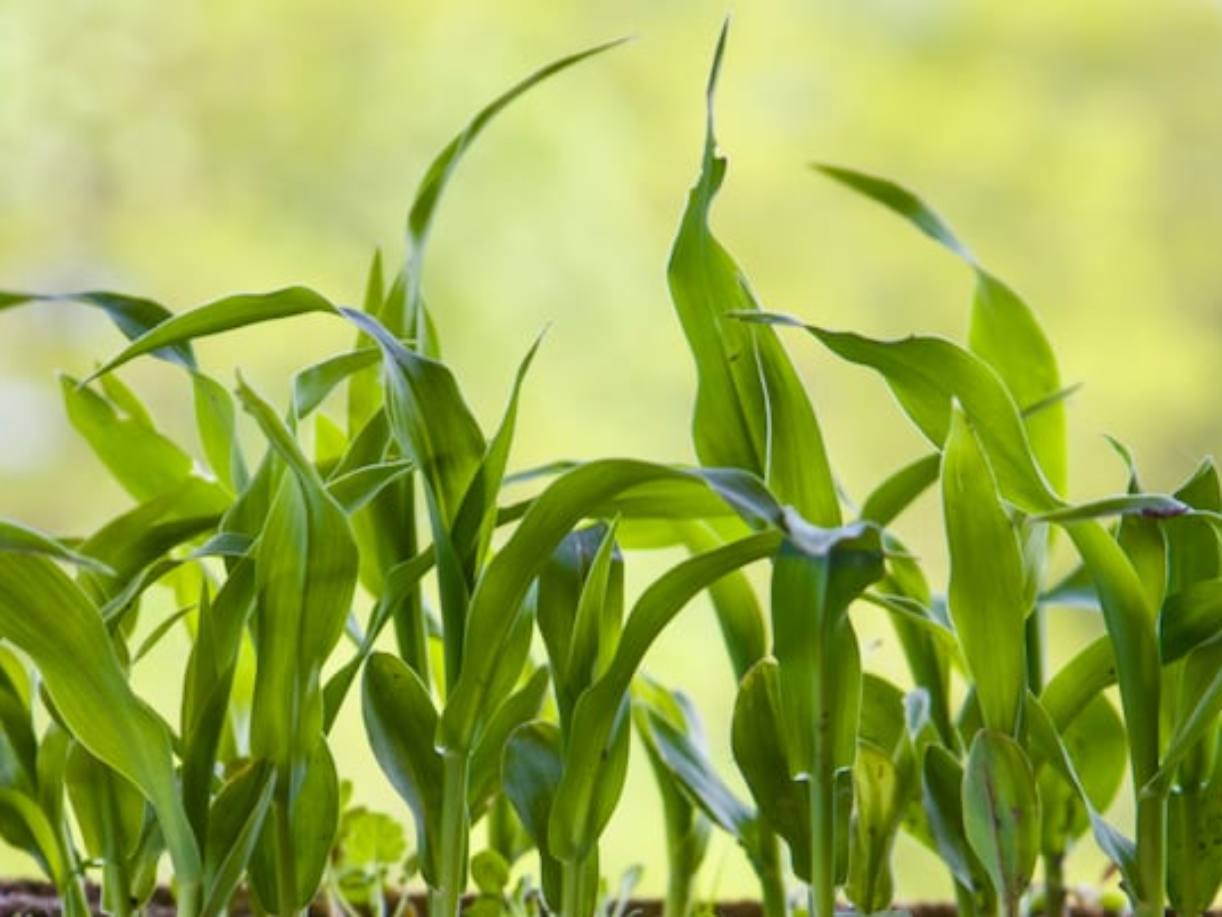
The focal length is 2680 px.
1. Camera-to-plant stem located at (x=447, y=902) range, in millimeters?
319
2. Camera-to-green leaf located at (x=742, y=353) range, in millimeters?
323
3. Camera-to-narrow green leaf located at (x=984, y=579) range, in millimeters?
309
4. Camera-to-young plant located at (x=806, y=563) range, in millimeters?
309
